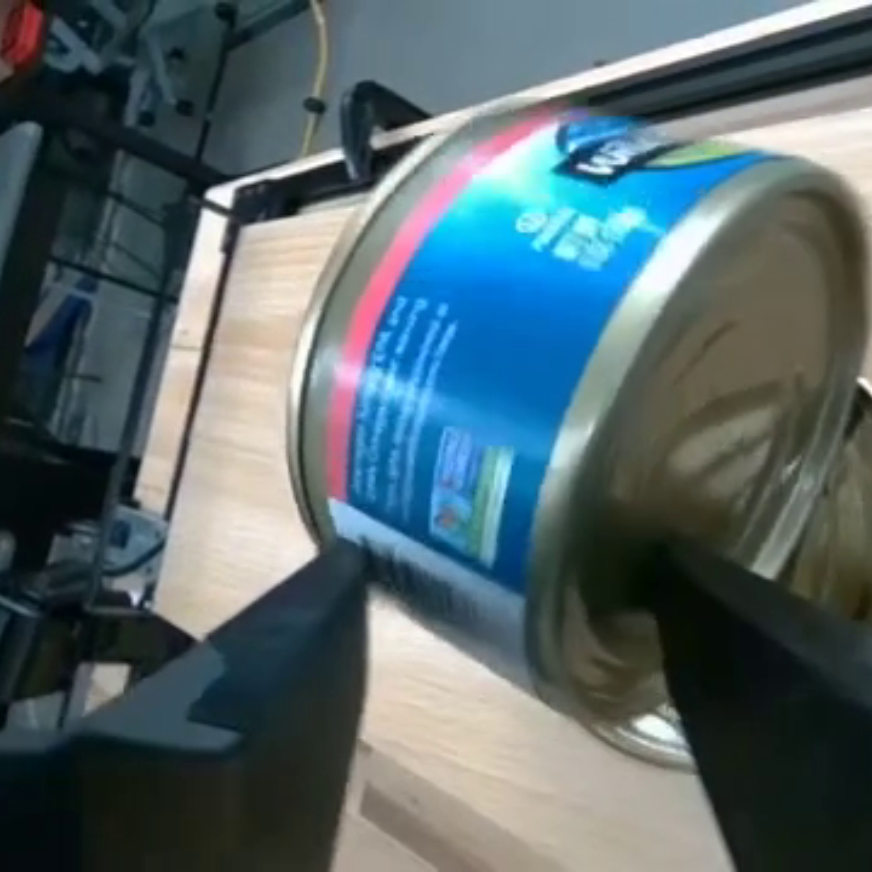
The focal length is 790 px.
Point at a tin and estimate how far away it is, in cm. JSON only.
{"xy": [587, 330], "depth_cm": 8.6}
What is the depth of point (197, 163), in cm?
294.2
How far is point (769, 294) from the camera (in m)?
0.099
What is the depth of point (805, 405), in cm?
11.7
